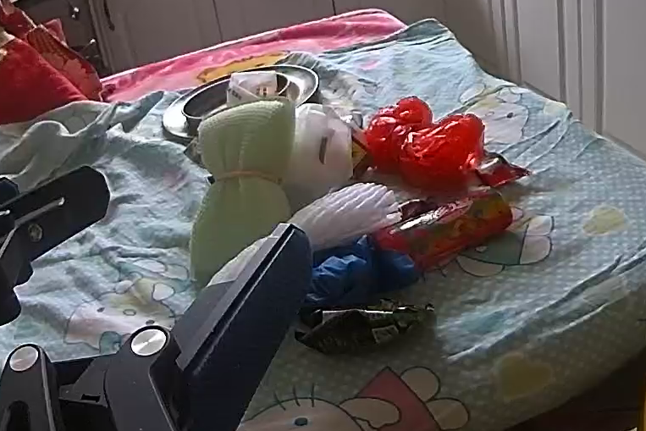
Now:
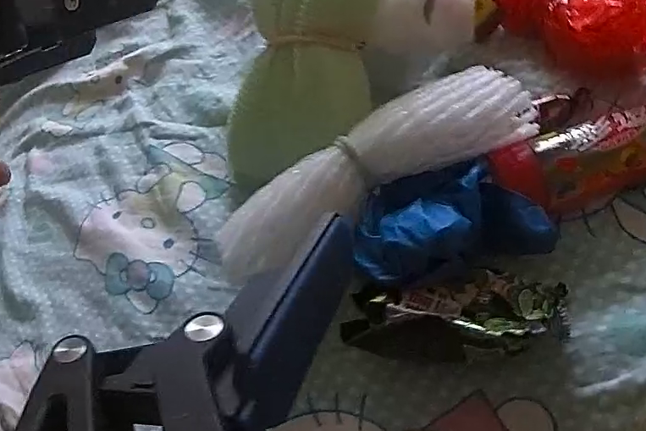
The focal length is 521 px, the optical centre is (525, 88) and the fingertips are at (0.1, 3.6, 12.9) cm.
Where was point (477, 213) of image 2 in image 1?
[369, 258]
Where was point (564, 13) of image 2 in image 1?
[411, 149]
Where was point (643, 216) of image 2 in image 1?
[476, 262]
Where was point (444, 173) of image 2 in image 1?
[344, 245]
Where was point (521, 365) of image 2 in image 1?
[410, 348]
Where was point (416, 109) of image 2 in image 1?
[325, 206]
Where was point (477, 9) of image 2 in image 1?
[353, 155]
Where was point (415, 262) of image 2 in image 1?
[336, 286]
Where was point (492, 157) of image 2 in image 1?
[373, 234]
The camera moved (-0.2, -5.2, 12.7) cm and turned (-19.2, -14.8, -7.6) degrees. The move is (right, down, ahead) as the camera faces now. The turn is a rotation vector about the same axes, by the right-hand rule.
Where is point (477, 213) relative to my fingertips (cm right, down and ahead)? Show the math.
Match in image 1: (369, 258)
Lens distortion: too large to triangulate
Depth: about 17.5 cm
Right of the camera = (x - centre x) * depth / focal length = (477 - 525) * 17.5 / 521 = -1.6 cm
Down from the camera = (y - centre y) * depth / focal length = (213 - 88) * 17.5 / 521 = 4.2 cm
Offset = (right, down, depth) - fingertips = (-1.6, 4.2, 17.5) - (0.1, 3.6, 12.9) = (-1.7, 0.6, 4.6) cm
Would closing now pinch that exact spot? no
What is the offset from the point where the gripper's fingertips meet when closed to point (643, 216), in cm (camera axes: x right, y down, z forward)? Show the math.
Match in image 1: (476, 262)
Lens distortion: small
Corrected for the turn = (476, 262) rotated by (19.2, 14.8, 7.6) degrees = (601, 83)
Disparity in y = 83 - 216 = -133 px
Pixels from centre = 83 - 88 = -5 px
Depth = (focal length * move down - pixels from centre * move ahead) / disparity = (521 * (-5.2) - (-5) * 12.7) / (-133) = (-2709.2 - (-63.5)) / (-133) = -2645.7 / (-133) = 19.9 cm
Right of the camera: about 4.7 cm
Down from the camera: about 5.1 cm
Offset = (right, down, depth) - fingertips = (4.7, 5.1, 19.9) - (0.1, 3.6, 12.9) = (4.6, 1.5, 7.0) cm
Would closing now pinch that exact spot? no
